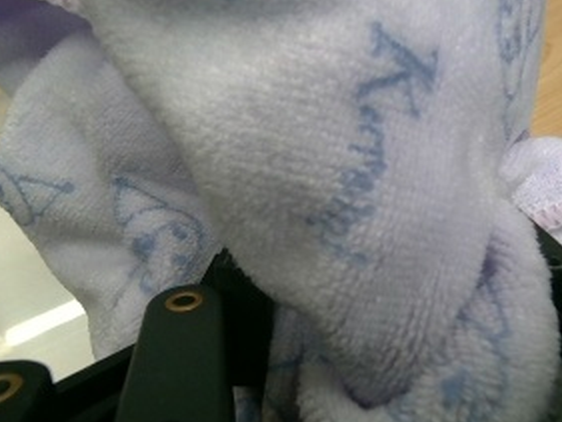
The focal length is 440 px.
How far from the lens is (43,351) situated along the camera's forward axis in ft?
0.76

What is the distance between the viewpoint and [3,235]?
0.805 ft

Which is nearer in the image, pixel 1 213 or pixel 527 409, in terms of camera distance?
pixel 527 409

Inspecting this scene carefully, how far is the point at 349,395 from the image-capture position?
6.6 cm

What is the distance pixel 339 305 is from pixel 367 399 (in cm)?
1.6

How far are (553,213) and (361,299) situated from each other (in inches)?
2.53

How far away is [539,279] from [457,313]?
1.7cm

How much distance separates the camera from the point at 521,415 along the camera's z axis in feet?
0.19

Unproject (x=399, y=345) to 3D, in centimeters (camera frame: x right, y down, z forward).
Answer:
(1.7, 1.9, 6.1)

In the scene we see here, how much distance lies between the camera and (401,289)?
2.36 inches

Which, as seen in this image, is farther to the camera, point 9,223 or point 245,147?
point 9,223

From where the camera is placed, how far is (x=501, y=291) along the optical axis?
0.07 metres

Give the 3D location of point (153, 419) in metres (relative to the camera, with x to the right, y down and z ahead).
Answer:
(-0.015, 0.025, 0.054)

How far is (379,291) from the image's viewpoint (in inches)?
2.35

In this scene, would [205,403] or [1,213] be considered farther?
[1,213]

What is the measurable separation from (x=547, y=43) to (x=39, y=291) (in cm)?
37.7

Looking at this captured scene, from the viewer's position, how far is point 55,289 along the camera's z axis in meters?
0.24

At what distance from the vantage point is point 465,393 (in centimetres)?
5.8

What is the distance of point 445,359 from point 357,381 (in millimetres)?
14

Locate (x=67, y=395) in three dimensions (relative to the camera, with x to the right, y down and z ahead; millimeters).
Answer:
(-32, 28, 69)
